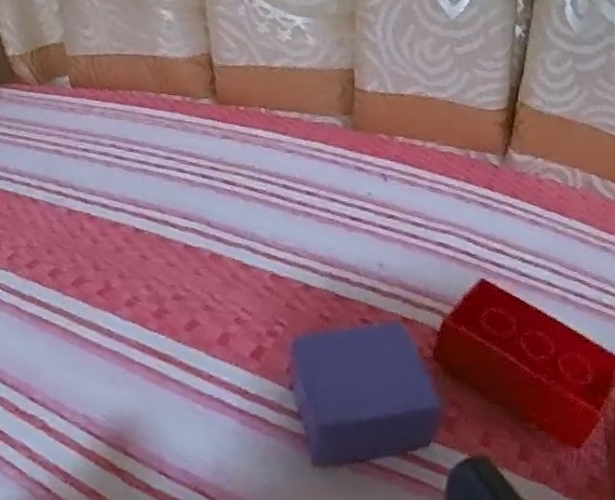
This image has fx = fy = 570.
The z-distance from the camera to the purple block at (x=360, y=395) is 0.162 metres.
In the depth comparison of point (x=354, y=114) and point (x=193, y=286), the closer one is point (x=193, y=286).
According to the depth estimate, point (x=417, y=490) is 0.159 metres from the camera.
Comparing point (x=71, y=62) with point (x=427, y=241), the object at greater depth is point (x=71, y=62).
